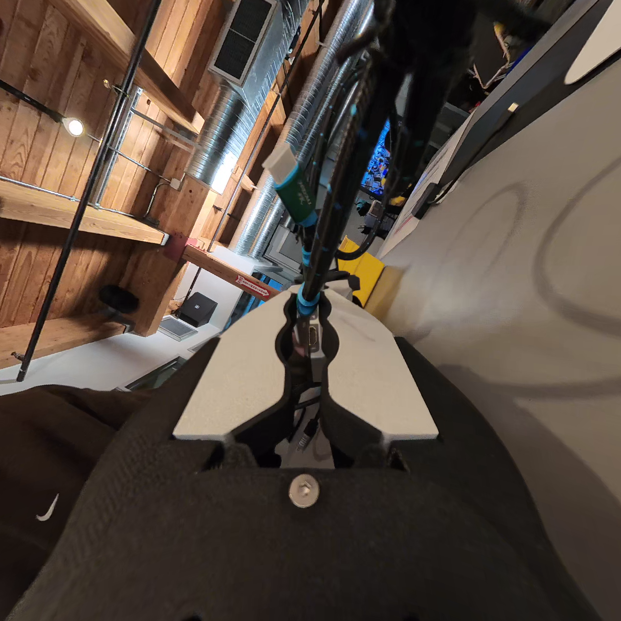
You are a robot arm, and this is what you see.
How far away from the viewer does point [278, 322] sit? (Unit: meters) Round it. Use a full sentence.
The distance from the camera to point [278, 322] is 0.10 m.

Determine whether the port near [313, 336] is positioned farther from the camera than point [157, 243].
nope

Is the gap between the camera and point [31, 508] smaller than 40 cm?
yep

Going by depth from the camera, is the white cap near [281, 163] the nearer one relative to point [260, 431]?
nope

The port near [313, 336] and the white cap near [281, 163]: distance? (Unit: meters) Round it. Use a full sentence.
The port near [313, 336] and the white cap near [281, 163] sit about 0.08 m from each other.

